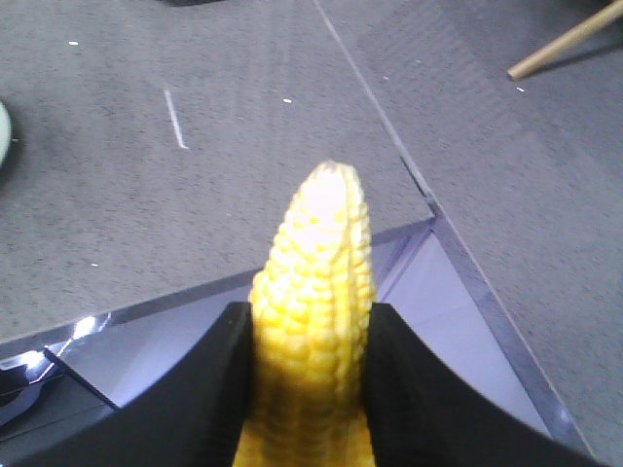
With depth held fixed, what translation aligns the gripper with the cob (m)? Use a full sentence.
In the plane normal to the approach direction, the tool must move to align with the cob by 0.000 m to the right and 0.019 m up.
